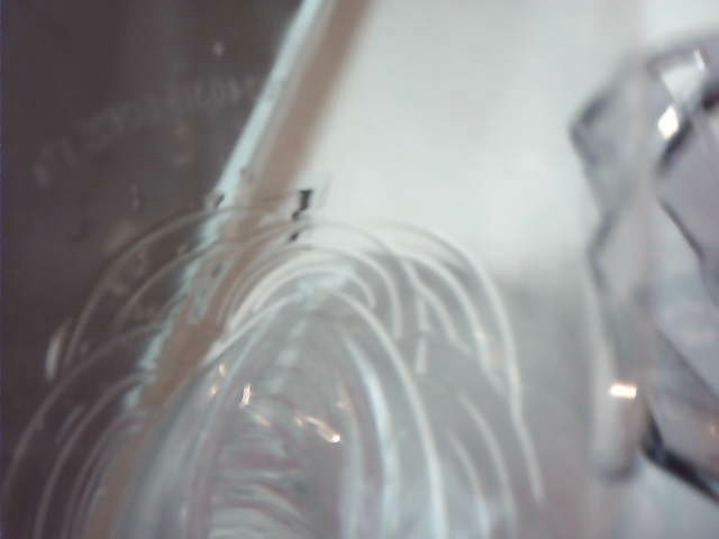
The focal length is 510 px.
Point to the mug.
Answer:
[663, 282]

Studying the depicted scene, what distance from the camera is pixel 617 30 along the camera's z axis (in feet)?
0.78

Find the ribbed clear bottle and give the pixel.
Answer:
(316,381)

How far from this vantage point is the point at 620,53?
23.2 centimetres

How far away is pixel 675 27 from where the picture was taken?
216 mm
